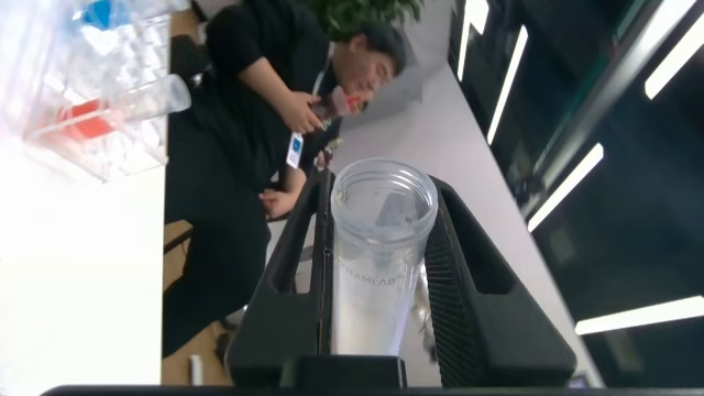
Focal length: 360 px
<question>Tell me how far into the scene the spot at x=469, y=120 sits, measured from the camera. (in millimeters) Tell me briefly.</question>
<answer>The spot at x=469, y=120 sits 3612 mm from the camera.</answer>
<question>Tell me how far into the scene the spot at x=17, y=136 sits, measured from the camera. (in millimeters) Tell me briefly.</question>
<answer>The spot at x=17, y=136 sits 284 mm from the camera.</answer>
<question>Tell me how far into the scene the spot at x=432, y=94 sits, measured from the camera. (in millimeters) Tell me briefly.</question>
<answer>The spot at x=432, y=94 sits 3822 mm from the camera.</answer>
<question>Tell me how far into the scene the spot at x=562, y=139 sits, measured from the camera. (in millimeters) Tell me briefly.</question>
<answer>The spot at x=562, y=139 sits 4028 mm from the camera.</answer>
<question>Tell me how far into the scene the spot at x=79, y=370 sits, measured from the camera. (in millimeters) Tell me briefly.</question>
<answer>The spot at x=79, y=370 sits 275 mm from the camera.</answer>
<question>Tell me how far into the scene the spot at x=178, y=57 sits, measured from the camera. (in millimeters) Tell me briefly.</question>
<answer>The spot at x=178, y=57 sits 842 mm from the camera.</answer>
